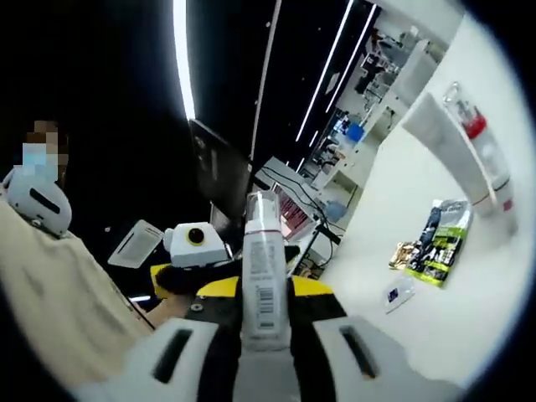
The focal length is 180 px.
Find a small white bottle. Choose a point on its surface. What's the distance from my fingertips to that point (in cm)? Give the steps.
Where the fingertips would meet: pixel (280, 272), depth ≈ 12.8 cm
Small white bottle: pixel (265, 326), depth ≈ 8.1 cm
Ahead = object depth - fingertip depth = 8.1 - 12.8 = -4.7 cm
Right of the fingertips ≈ -1.2 cm
Down from the fingertips ≈ 1.5 cm
Straight-line distance = √(ahead² + right² + down²) = √((-4.7)² + (-1.2)² + 1.5²) = 5.1 cm
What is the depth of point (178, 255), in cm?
19.9
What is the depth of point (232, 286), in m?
0.092
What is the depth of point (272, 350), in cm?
7.2
